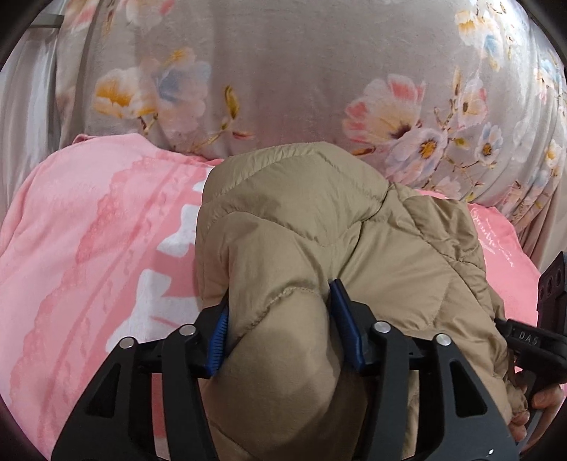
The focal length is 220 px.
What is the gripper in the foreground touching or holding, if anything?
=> Its fingers are touching the shiny tan fabric.
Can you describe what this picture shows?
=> A black two-fingered gripper reaches toward a bunched-up, shiny tan piece of fabric or clothing, with pink and grey floral fabrics behind it and part of another black device at the right edge.
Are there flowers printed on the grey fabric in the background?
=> Yes, the grey fabric has flowers printed on it.
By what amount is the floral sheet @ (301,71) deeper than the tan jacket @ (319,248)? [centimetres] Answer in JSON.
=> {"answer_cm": 19}
